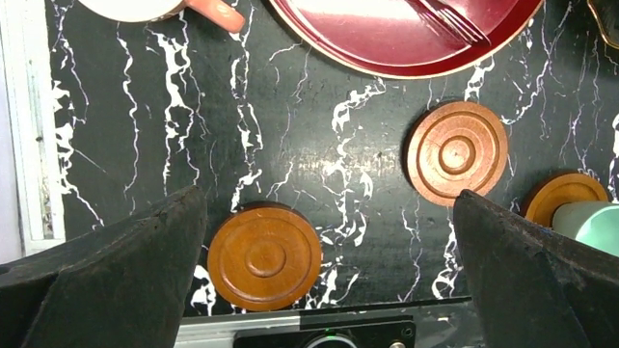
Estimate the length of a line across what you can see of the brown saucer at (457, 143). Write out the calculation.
Real size ≈ 10.8 cm
Edges: (407, 169), (505, 135)
Size in the image = sqrt((505 - 407)^2 + (169 - 135)^2) = 104 px
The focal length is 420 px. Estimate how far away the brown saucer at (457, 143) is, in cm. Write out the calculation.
Depth = focal length * real size / size in the image = 420 * 10.8 / 104 = 43.6 cm
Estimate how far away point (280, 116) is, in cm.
38.6
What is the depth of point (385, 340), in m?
0.467
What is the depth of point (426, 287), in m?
0.459
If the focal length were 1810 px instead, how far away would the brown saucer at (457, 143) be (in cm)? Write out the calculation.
Depth = focal length * real size / size in the image = 1810 * 10.8 / 104 = 188.0 cm
